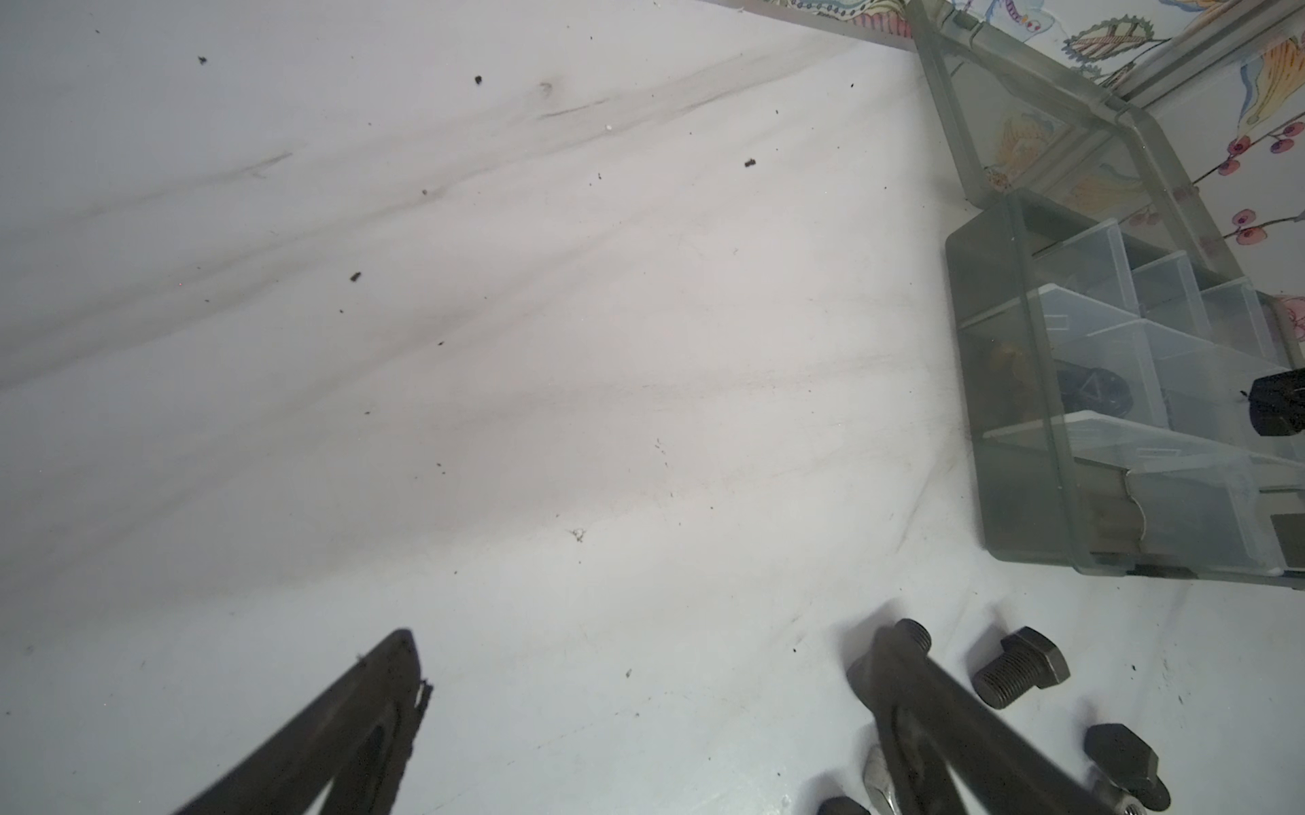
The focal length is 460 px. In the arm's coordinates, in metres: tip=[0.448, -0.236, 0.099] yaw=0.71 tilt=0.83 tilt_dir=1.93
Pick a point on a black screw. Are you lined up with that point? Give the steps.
Black screw: pixel (1030, 663)
Going straight down, the gripper lands at: (567, 607)
Offset right in the image ≈ 0.219 m
Offset up in the image ≈ -0.032 m
Image right, in the arm's axes = (cos(yaw), sin(yaw)) = (cos(0.71), sin(0.71)) = (0.758, 0.652)
Image up, in the arm's axes = (-sin(yaw), cos(yaw)) = (-0.652, 0.758)
Move = offset right × image right + offset up × image up = 0.219 × (0.758, 0.652) + (-0.032) × (-0.652, 0.758) = (0.187, 0.119) m
New position = tip + move = (0.448, -0.236) + (0.187, 0.119) = (0.635, -0.117) m
Distance to move = √(0.187² + 0.119²) = 0.222 m
Lined up (within 0.02 m)? 0.222 ≥ 0.02, so no
